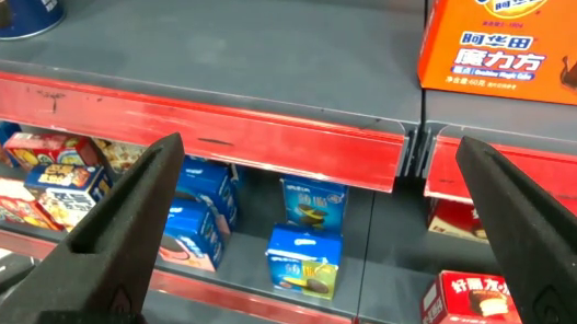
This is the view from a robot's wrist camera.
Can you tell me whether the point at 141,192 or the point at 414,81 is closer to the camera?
point at 141,192
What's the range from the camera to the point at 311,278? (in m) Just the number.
0.507
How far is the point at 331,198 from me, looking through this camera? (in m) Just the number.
0.534
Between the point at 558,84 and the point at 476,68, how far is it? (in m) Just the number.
0.051
